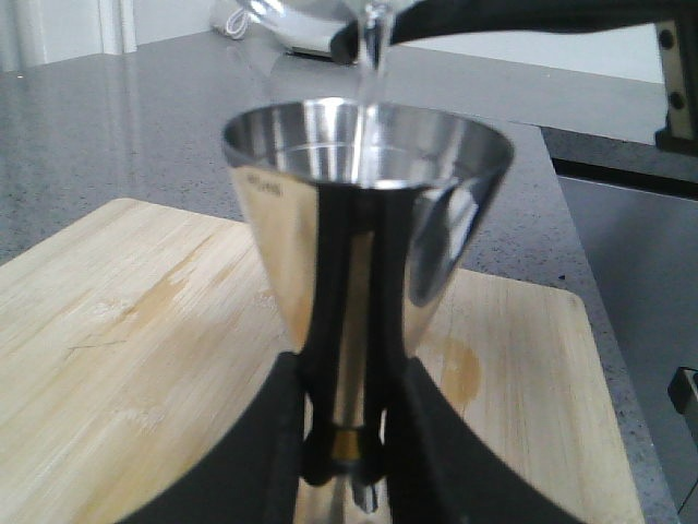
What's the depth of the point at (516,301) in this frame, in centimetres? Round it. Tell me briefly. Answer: The point at (516,301) is at a depth of 28 centimetres.
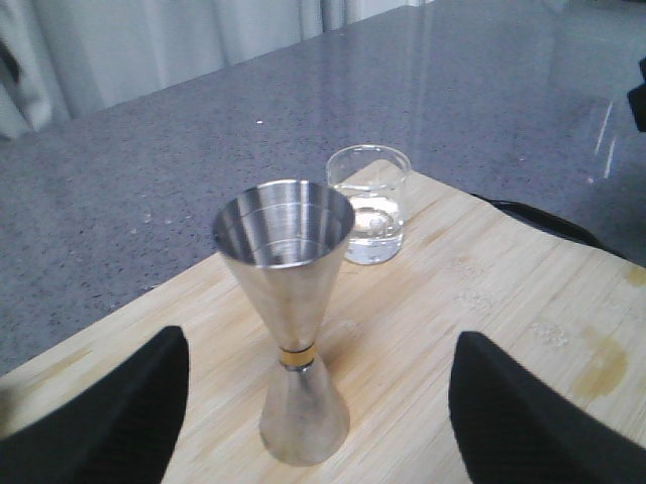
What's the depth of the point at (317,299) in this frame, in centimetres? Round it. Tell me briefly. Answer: The point at (317,299) is at a depth of 17 centimetres.
